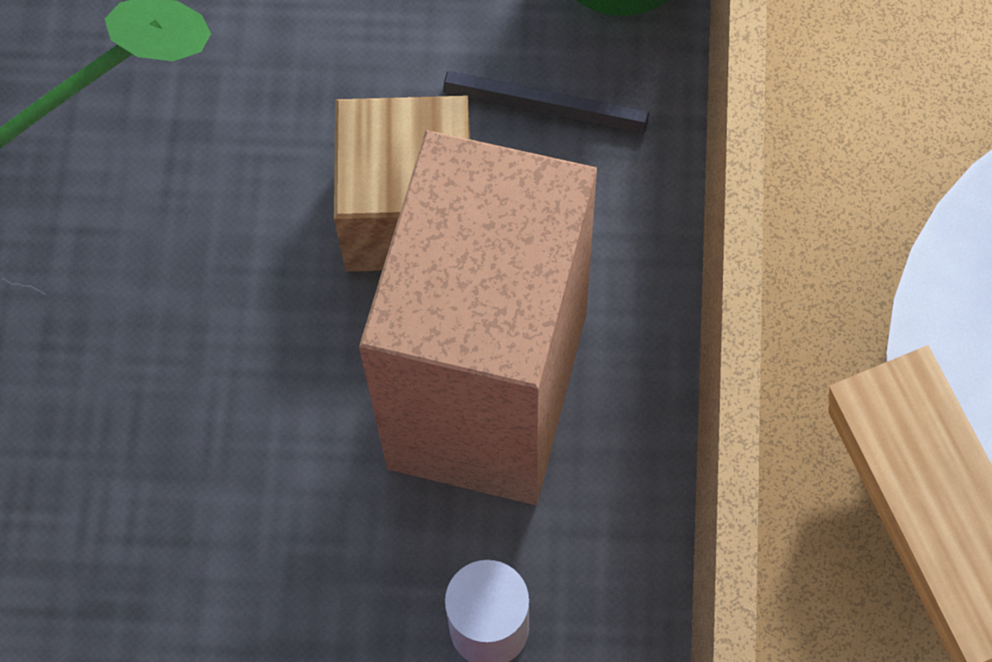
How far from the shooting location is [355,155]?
550 millimetres

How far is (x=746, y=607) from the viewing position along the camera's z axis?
1.510 ft

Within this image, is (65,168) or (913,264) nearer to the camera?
(913,264)

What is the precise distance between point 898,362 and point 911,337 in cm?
3.1

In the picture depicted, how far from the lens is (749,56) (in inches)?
20.45

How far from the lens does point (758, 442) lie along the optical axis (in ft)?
1.563

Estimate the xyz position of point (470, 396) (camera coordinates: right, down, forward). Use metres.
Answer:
(-0.007, 0.017, 0.476)

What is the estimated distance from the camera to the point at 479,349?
18.16 inches

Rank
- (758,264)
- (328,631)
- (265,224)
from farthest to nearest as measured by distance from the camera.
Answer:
(265,224), (328,631), (758,264)

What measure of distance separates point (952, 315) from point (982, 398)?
0.026 metres

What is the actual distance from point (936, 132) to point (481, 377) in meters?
0.207

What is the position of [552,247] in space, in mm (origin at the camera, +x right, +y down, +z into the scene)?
(14, -21, 471)

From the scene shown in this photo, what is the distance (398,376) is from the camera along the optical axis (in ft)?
1.560

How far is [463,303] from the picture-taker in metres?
0.466

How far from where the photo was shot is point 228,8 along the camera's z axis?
61.6cm

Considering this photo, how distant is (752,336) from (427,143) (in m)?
0.099

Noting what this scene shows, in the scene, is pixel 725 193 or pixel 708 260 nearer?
pixel 725 193
